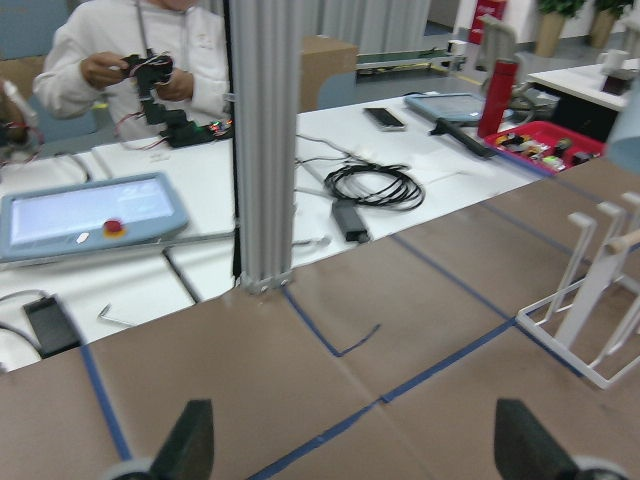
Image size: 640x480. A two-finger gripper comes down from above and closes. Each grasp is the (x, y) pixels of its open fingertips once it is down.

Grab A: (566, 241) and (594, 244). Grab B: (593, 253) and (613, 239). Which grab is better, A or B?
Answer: A

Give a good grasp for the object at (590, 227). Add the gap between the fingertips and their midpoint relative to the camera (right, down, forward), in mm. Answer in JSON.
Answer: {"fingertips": [[553, 221], [601, 255]], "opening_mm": 75, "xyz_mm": [313, -5, 571]}

